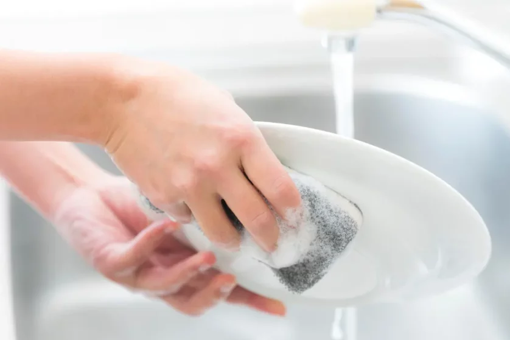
Which is nearer to the camera, would you say: the point at (x=103, y=258) or the white plate? -> white plate
Which lies at the greater depth: the point at (x=19, y=86) or the point at (x=204, y=292)? -> point at (x=204, y=292)
please estimate depth for the gray sponge at (x=304, y=234)
Answer in inches. -> 24.0
What's the spatial distance between the gray sponge at (x=304, y=234) and the white plate at (x=390, y=232)? Answer in inches. -> 2.6
